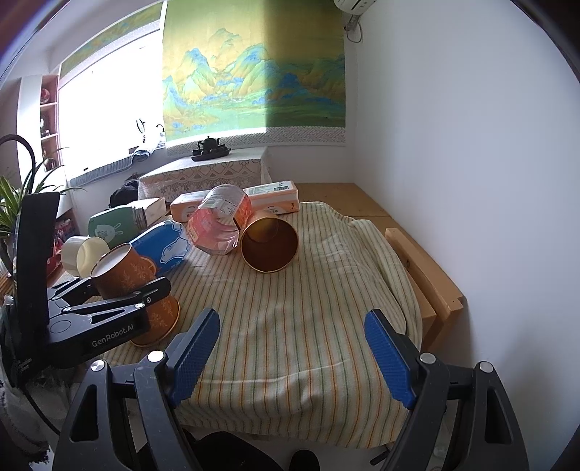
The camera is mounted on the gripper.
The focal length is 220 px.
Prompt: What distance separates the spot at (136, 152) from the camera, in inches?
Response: 56.9

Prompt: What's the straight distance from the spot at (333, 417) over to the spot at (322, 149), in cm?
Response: 179.6

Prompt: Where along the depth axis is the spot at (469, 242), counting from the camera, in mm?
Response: 600

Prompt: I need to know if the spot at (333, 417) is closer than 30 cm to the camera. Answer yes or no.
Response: Yes

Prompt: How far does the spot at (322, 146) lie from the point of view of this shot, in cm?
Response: 163.7

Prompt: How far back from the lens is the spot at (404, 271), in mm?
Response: 289

